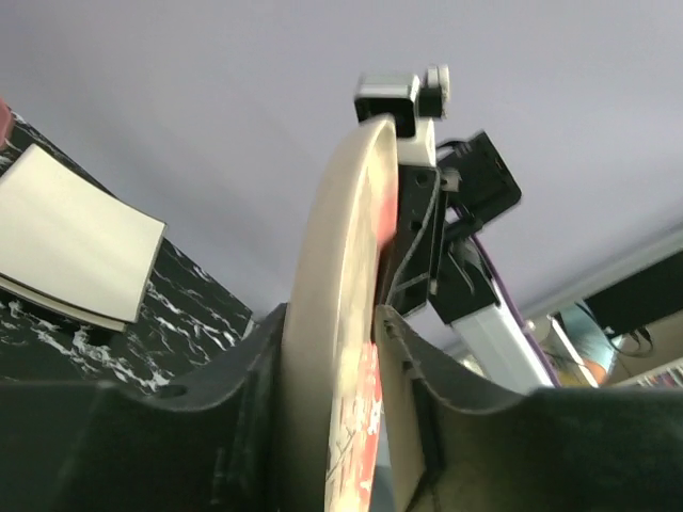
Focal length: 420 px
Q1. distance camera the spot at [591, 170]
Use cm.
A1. The spot at [591, 170] appears at a camera distance of 65.4 cm.

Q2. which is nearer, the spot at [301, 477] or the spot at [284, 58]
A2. Of the spot at [301, 477] and the spot at [284, 58], the camera is closer to the spot at [301, 477].

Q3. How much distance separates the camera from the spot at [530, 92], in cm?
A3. Measured from the camera, the spot at [530, 92] is 60.1 cm away.

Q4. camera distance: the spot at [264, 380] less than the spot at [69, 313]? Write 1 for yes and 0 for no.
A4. 1

